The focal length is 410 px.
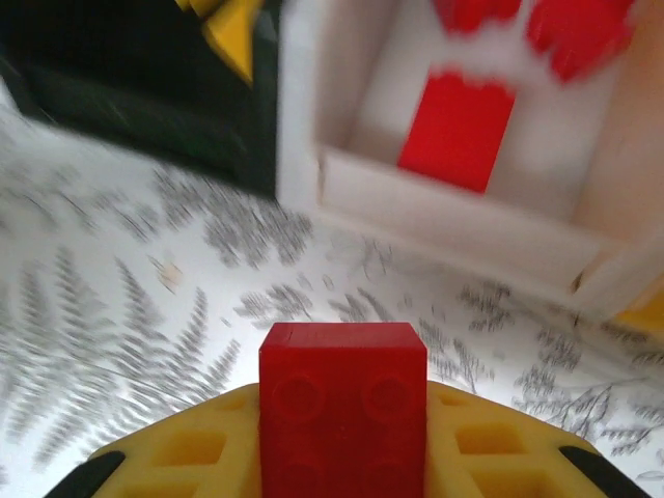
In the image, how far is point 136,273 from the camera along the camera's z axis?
18.7cm

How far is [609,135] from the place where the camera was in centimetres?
15.5

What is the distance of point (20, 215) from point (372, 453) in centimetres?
21.2

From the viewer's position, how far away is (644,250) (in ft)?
0.37

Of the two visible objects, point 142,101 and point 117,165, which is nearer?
point 142,101

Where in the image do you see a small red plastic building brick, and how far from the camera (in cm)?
[342,399], 7.3 cm

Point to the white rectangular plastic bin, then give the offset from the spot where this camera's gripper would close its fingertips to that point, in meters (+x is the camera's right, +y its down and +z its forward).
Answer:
(446,223), offset (0.035, -0.044, 0.040)

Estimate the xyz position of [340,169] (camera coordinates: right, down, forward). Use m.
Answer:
(0.002, -0.026, 0.133)

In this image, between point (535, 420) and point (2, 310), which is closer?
point (535, 420)

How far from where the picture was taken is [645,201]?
116mm

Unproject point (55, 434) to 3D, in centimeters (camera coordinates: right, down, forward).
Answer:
(-12.9, 8.5, 18.4)

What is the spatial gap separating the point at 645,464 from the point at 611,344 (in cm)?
4.5

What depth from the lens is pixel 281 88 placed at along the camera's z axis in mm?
117

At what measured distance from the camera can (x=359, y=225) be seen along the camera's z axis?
0.473ft

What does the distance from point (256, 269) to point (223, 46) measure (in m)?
0.09

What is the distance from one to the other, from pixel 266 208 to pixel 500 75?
0.12 m

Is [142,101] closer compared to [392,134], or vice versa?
[142,101]

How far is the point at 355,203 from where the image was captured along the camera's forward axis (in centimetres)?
13.9

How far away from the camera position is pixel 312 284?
176 mm
